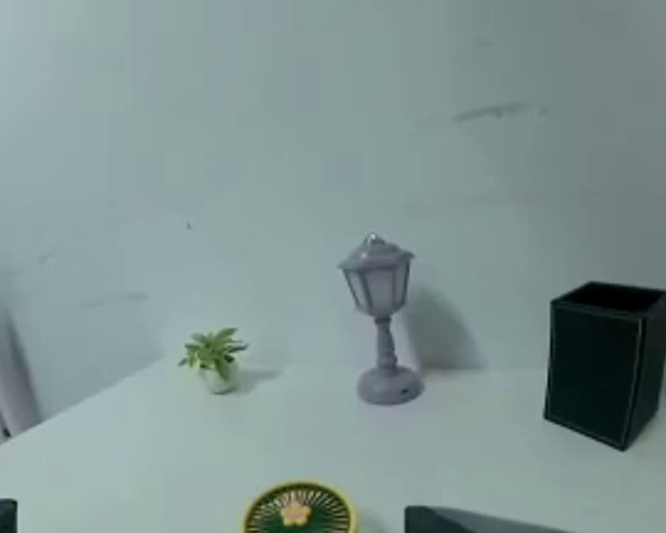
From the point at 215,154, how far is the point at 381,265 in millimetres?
334

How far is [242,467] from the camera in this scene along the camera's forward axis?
0.327 m

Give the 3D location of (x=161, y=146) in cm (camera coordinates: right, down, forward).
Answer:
(-28.9, -22.1, 60.1)

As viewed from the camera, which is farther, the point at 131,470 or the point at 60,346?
the point at 60,346

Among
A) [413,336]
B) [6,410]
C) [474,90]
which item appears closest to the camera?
[474,90]

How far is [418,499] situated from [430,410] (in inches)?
5.47

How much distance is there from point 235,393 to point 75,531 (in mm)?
292

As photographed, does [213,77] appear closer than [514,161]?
No

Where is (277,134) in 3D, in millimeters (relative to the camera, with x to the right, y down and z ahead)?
(-73, -191, 529)

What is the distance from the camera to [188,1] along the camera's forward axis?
52.7 centimetres

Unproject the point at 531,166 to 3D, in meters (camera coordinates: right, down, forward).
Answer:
(0.229, -0.114, 0.432)

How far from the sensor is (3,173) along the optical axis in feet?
2.686

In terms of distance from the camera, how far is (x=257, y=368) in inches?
22.87

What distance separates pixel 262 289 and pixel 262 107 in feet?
0.907

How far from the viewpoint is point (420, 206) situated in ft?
1.589

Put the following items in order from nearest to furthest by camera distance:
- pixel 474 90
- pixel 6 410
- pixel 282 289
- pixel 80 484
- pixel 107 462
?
pixel 80 484 < pixel 107 462 < pixel 474 90 < pixel 282 289 < pixel 6 410

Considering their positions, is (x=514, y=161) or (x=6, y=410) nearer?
(x=514, y=161)

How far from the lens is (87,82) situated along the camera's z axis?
2.080 feet

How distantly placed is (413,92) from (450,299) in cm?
25.6

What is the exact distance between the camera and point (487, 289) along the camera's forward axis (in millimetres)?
471

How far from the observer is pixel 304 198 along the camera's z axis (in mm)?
533

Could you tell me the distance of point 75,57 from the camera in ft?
2.081

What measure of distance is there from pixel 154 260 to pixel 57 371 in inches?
25.06
